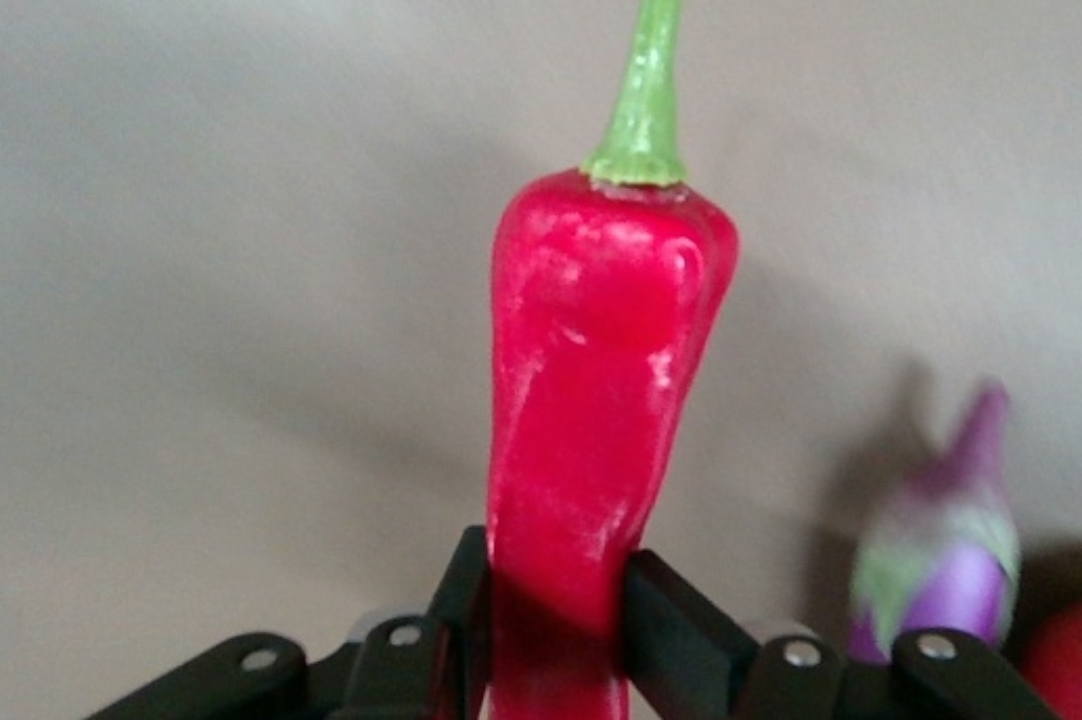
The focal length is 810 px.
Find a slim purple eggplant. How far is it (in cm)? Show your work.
Pixel: (938, 549)
Edges: (871, 522), (1013, 522)
Size in pixels = 1013 − 871 = 142 px
Real size ≈ 3.4 cm
Distance = focal length × real size ÷ size in pixels = 810 × 3.4 ÷ 142 = 19.4 cm
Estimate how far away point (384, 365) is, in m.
0.232
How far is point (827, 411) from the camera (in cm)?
22.8
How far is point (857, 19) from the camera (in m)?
0.215
